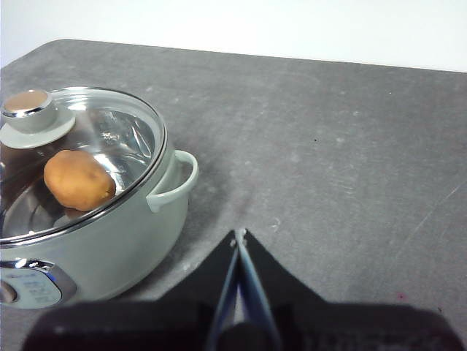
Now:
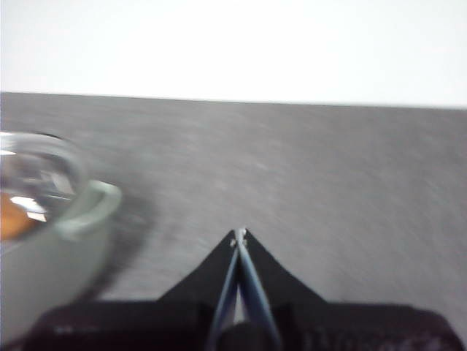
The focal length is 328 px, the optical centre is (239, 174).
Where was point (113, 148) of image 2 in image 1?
[183, 108]
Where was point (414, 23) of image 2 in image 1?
out of view
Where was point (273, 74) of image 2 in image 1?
[359, 34]
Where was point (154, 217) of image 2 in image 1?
[226, 187]
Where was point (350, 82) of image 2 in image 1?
[450, 49]
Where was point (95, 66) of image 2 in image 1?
[165, 16]
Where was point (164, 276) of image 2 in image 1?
hidden
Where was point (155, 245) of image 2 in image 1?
[227, 217]
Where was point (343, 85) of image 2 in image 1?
[440, 52]
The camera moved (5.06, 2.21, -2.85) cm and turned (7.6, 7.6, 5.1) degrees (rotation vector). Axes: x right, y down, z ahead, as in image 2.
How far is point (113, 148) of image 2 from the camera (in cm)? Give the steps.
Same point in image 1: (183, 108)
Lens distortion: small
With the camera's turn undone = (183, 108) rotated by (-7.6, -7.6, -5.1) degrees = (134, 158)
Parallax in x = 134 - 113 = 21 px
Pixels from centre = 134 - 239 = -105 px
Depth = (focal length * move right - pixels from centre * move ahead) / parallax = (328 * 5.06 - (-105) * (-2.85)) / 21 = (1659.68 - 299.25) / 21 = 1360.43 / 21 = 64.8 cm
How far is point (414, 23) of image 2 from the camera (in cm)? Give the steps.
Same point in image 1: out of view, so can't triangulate
Depth by eye ~ 65.1 cm
